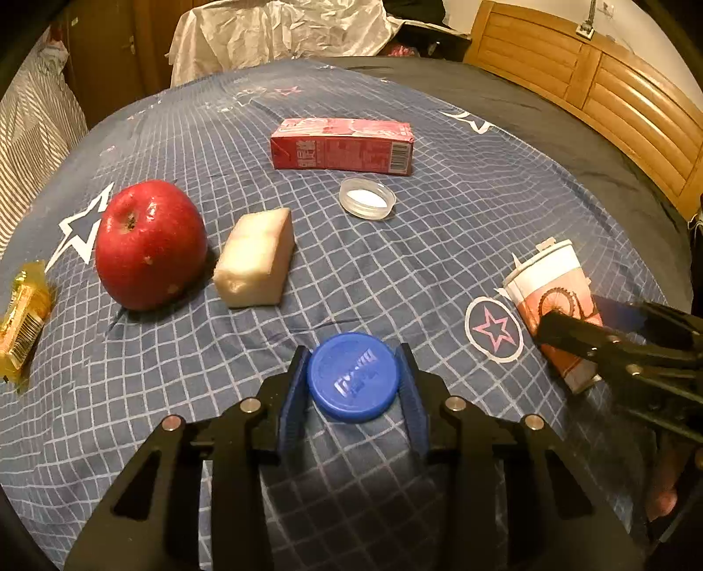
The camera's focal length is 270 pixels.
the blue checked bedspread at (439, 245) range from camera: 17 centimetres
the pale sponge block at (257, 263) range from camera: 12 centimetres
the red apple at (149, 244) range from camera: 11 centimetres
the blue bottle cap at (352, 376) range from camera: 10 centimetres
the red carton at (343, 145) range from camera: 20 centimetres
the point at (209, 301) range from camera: 13 centimetres
